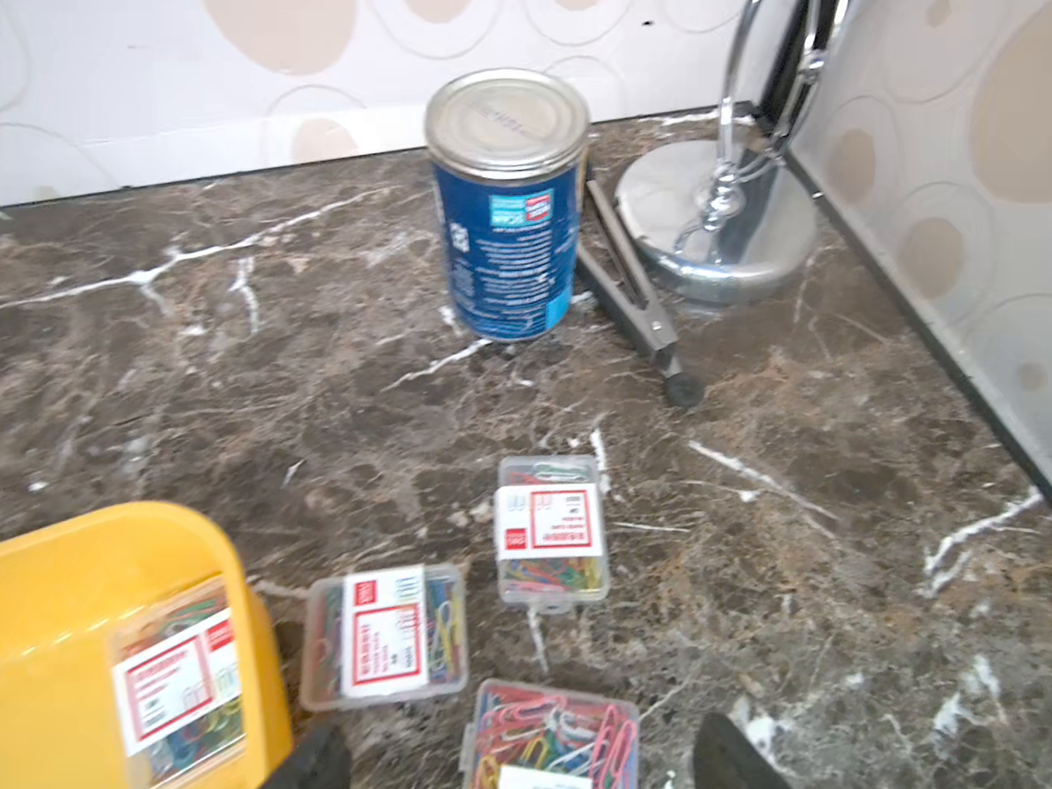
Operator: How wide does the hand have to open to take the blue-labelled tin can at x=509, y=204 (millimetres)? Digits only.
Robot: 74
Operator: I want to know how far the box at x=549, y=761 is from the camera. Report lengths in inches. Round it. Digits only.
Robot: 8
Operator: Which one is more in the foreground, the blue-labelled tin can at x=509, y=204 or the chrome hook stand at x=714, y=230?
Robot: blue-labelled tin can
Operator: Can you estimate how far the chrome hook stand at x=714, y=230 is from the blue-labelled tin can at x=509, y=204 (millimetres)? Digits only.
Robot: 177
